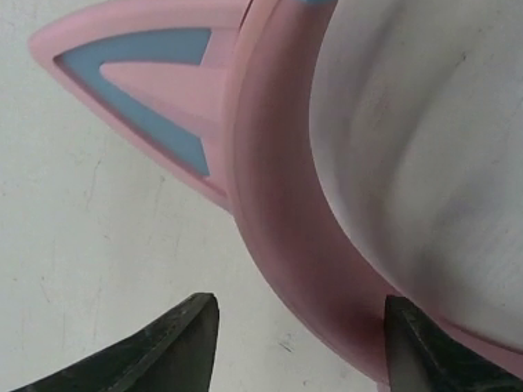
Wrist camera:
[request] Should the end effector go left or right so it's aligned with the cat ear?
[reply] left
